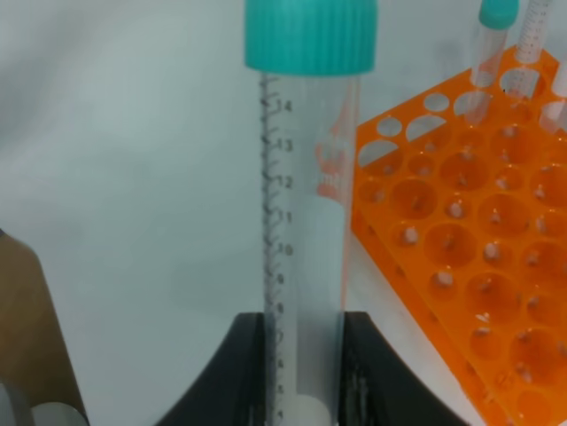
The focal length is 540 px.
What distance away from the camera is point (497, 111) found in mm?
369

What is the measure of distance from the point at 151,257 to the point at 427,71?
0.265 meters

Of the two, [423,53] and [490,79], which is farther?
[423,53]

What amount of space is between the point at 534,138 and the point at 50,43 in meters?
0.426

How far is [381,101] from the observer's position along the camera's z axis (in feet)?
1.428

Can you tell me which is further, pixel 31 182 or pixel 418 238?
pixel 31 182

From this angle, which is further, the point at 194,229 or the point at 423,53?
the point at 423,53

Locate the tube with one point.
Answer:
(301,248)

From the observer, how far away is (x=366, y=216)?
0.331 metres

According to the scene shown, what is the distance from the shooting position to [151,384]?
0.352m

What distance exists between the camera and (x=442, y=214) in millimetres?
330

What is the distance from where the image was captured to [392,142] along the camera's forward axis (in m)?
0.363

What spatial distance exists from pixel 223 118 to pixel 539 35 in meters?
0.237

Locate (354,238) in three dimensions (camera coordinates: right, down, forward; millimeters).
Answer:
(49, 17, 379)

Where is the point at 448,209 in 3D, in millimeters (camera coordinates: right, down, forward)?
(101, -3, 337)

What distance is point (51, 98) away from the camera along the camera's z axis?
0.478m

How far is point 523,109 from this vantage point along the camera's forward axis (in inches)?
14.64

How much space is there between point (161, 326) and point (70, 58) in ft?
0.907
